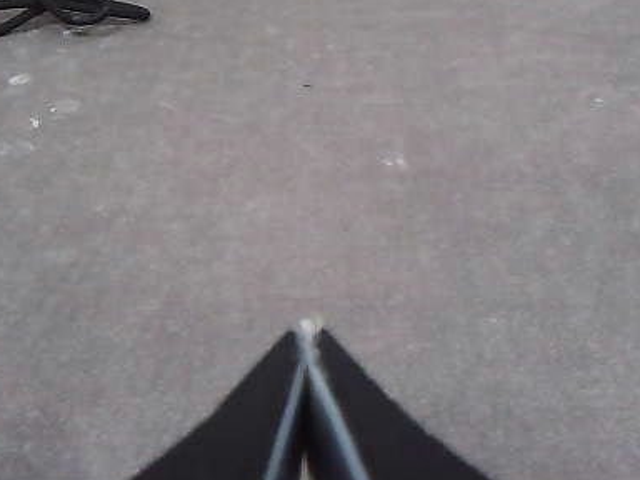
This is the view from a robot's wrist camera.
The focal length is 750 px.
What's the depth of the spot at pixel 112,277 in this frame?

32.4cm

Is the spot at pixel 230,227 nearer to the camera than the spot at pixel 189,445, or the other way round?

The spot at pixel 189,445

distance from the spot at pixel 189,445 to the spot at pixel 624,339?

25.6cm

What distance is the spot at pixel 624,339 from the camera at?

30.6cm

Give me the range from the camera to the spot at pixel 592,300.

32.4cm

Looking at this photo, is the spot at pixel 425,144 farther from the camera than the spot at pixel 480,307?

Yes

